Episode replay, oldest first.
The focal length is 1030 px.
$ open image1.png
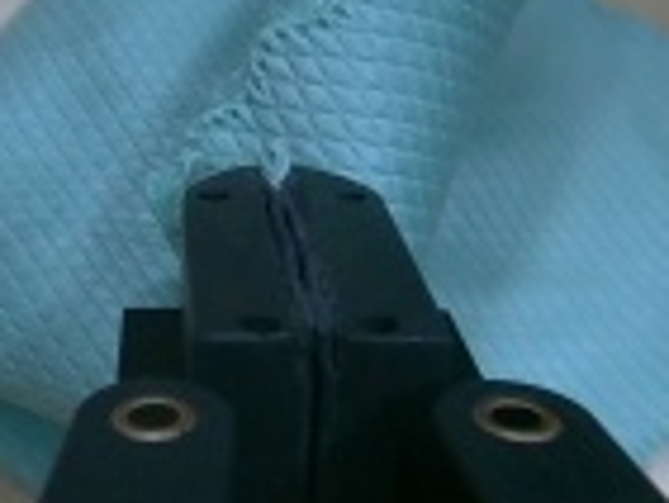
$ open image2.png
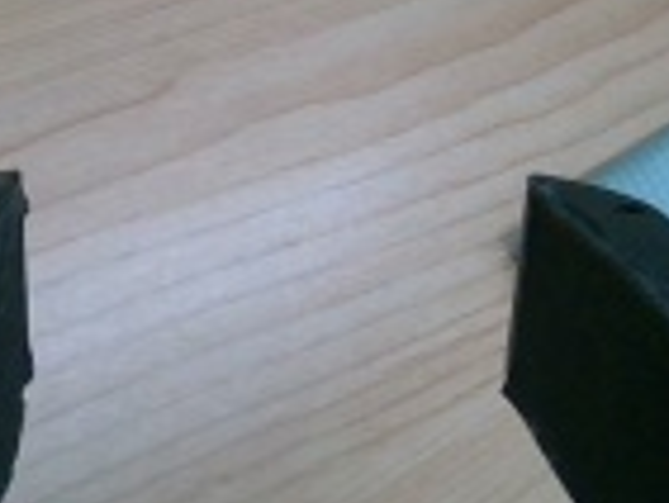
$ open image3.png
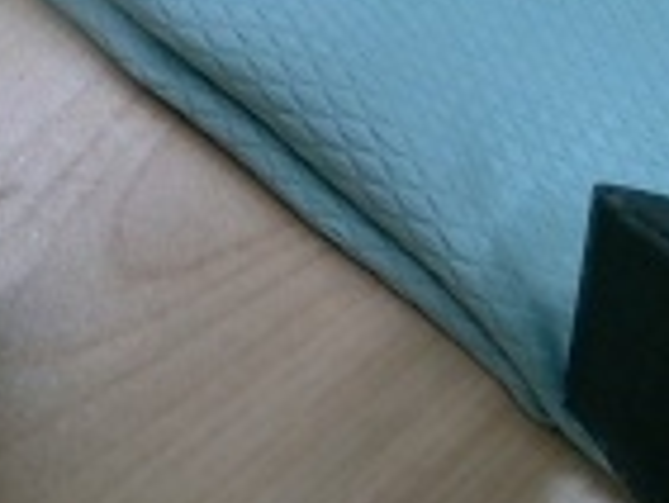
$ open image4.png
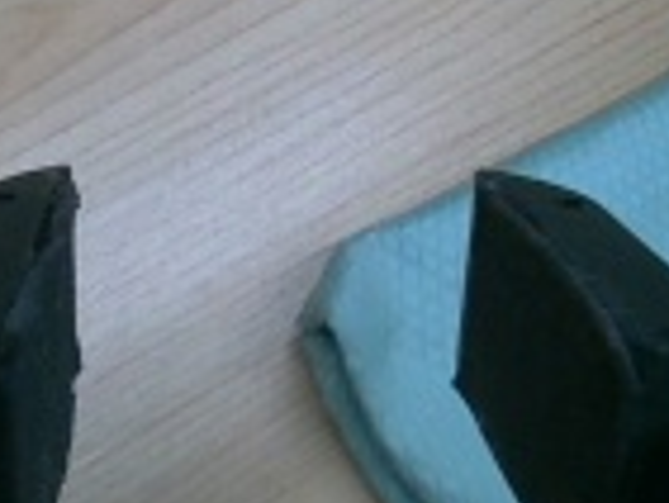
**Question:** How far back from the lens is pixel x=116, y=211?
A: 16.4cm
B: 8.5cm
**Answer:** A

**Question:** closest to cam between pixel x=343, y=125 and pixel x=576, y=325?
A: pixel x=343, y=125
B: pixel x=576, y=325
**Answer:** B

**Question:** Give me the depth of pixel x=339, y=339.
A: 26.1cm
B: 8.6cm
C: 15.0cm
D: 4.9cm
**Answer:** C

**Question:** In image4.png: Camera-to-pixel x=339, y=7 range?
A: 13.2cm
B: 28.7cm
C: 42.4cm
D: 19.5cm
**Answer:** D

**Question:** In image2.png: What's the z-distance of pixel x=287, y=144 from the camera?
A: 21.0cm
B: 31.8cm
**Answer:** A

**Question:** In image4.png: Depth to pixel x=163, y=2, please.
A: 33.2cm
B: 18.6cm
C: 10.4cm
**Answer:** B

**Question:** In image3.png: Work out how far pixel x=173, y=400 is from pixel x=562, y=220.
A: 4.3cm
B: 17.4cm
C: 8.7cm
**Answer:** A

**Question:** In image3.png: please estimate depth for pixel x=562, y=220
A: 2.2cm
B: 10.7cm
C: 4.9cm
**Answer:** B

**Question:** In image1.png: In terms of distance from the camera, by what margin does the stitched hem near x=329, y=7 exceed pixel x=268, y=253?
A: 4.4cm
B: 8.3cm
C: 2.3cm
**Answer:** C

